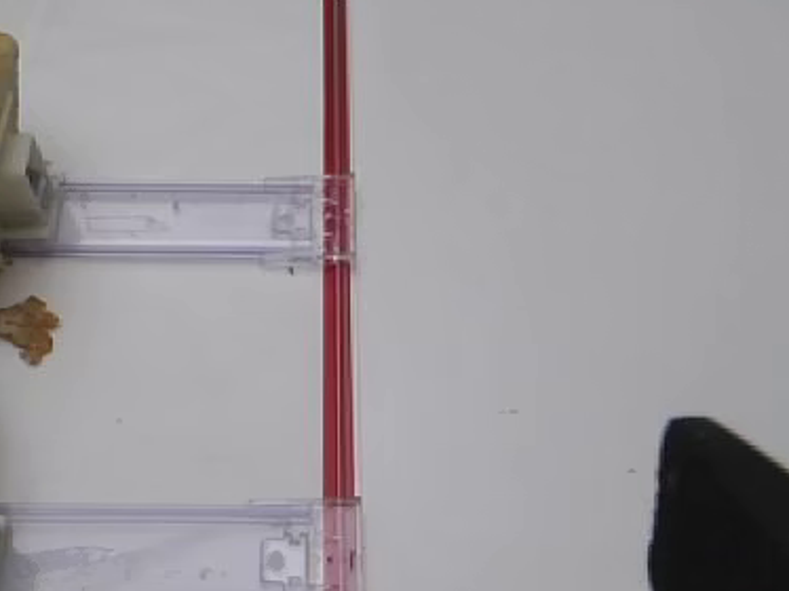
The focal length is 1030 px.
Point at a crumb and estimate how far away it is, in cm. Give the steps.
Location: (20, 330)
Edge pixels: (5, 306), (51, 353)
Apparent size = sqrt((51 - 5)^2 + (353 - 306)^2) = 66 px
Physical size ≈ 2.4 cm
Depth = focal length * physical size / apparent size = 1030 * 2.4 / 66 = 37.5 cm
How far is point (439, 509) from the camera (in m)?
0.327
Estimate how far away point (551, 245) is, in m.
0.378
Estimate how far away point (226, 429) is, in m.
0.342
